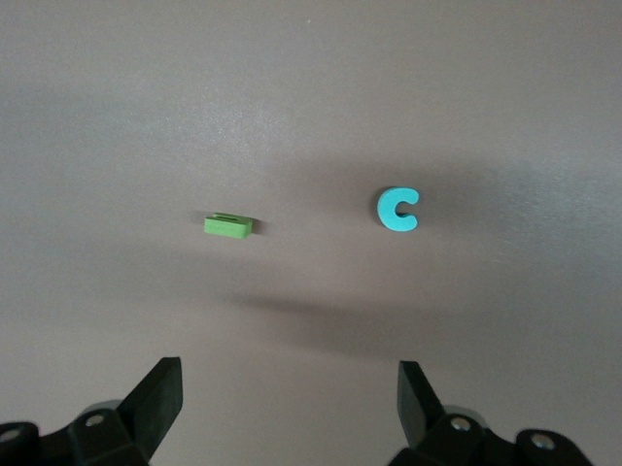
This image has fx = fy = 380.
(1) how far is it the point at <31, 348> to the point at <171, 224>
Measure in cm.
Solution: About 13.3 cm
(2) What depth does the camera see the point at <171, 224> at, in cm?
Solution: About 22.8 cm
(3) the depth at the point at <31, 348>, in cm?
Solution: About 24.9 cm
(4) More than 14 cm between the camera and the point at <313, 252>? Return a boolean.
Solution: True
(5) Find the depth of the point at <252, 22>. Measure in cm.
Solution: About 20.3 cm
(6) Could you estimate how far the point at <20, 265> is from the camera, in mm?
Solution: About 238 mm
